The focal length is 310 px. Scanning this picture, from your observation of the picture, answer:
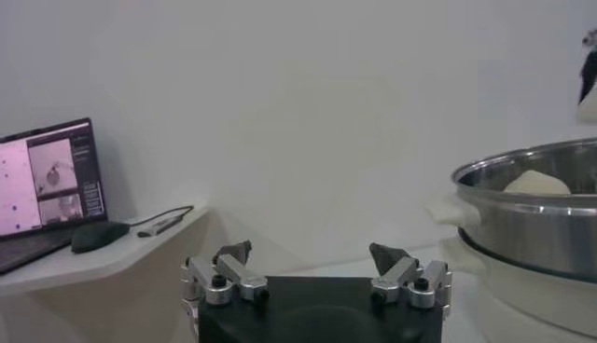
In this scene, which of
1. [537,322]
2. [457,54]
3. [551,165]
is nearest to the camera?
[537,322]

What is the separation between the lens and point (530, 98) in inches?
25.43

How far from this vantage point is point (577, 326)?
0.269 m

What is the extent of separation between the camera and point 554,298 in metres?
0.276

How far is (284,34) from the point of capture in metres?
0.686

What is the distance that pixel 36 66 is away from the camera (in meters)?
0.764

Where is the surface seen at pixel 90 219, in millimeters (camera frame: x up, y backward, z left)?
(-110, -720, 495)

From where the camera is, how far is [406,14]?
0.655 meters

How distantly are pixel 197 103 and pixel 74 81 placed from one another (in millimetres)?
327

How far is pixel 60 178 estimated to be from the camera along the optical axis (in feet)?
2.402

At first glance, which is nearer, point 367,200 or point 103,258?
point 103,258

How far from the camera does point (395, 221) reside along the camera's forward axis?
710 mm

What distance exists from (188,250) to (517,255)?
2.287 feet

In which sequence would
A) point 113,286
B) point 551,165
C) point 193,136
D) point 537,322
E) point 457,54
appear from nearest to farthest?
point 537,322 → point 551,165 → point 457,54 → point 193,136 → point 113,286

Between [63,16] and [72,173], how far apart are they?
38.5 centimetres

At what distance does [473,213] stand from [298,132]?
17.52 inches

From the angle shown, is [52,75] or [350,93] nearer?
[350,93]

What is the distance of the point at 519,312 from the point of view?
1.030 ft

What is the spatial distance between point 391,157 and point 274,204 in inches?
11.50

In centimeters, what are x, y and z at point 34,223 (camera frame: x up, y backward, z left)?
(-12.3, -74.2, 64.8)

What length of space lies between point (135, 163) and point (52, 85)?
290mm

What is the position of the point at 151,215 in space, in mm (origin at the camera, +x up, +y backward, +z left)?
(-106, -754, 367)

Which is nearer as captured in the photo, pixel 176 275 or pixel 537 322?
pixel 537 322
